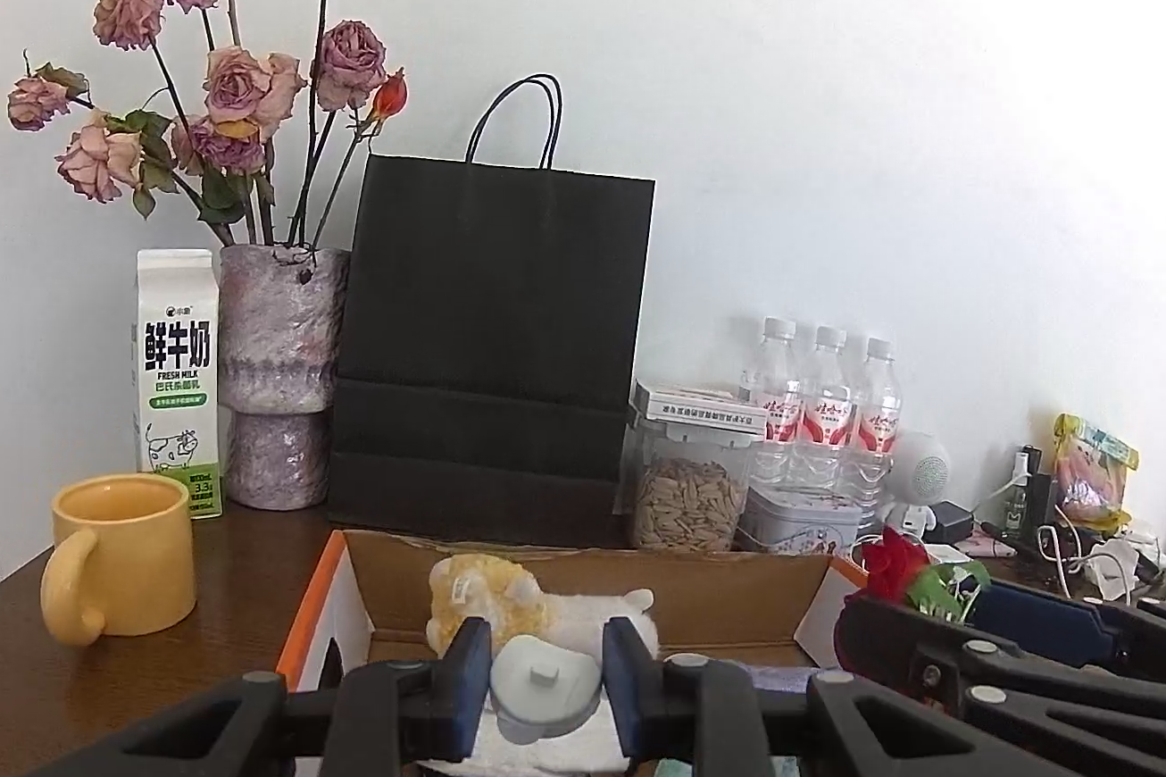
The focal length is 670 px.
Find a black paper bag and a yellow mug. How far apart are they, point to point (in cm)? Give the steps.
Black paper bag: at (495, 286), depth ≈ 54.2 cm
Yellow mug: at (118, 572), depth ≈ 32.4 cm
Difference across the image ≈ 29.5 cm
Depth difference = 54.2 - 32.4 = 21.8 cm
Distance = √(difference across the image² + depth difference²) = √(29.5² + 21.8²) = 36.7 cm
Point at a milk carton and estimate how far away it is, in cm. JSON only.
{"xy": [173, 338], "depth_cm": 47.8}
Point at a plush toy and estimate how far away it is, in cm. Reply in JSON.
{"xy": [490, 589], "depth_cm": 29.7}
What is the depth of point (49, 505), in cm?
67.1
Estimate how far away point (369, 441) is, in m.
0.566
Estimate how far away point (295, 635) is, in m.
0.252
